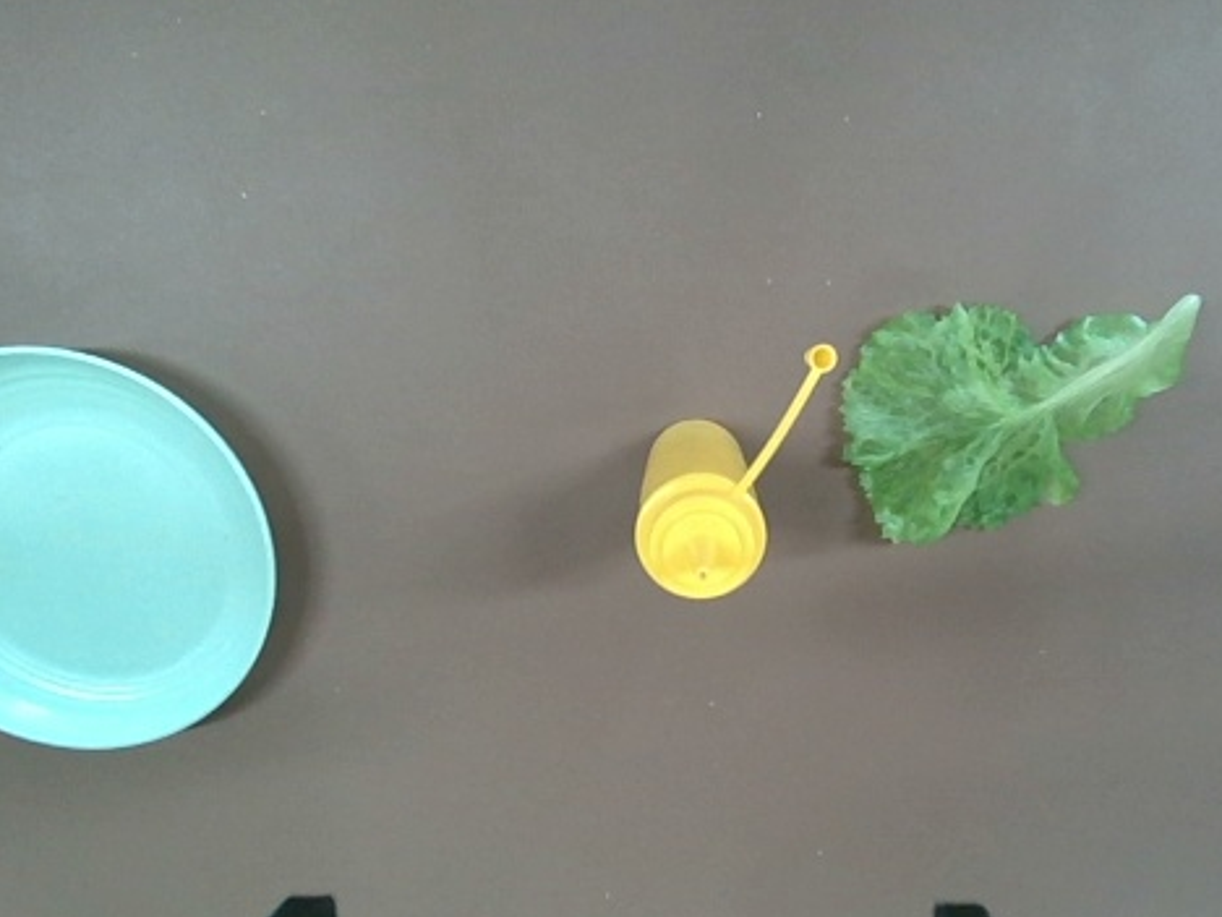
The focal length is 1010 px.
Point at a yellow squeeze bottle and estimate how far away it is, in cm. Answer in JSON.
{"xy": [701, 534], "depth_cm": 35.8}
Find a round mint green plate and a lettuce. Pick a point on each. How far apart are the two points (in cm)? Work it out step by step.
Round mint green plate: pixel (74, 560), depth ≈ 49.7 cm
Lettuce: pixel (962, 411), depth ≈ 47.9 cm
Difference across the image ≈ 44.0 cm
Depth difference = 49.7 − 47.9 = 1.8 cm
Straight-line distance = √(difference across the image² + depth difference²) = √(44.0² + 1.8²) = 44.0 cm
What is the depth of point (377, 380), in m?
0.485
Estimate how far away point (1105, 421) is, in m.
0.484
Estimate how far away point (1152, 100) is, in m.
0.463
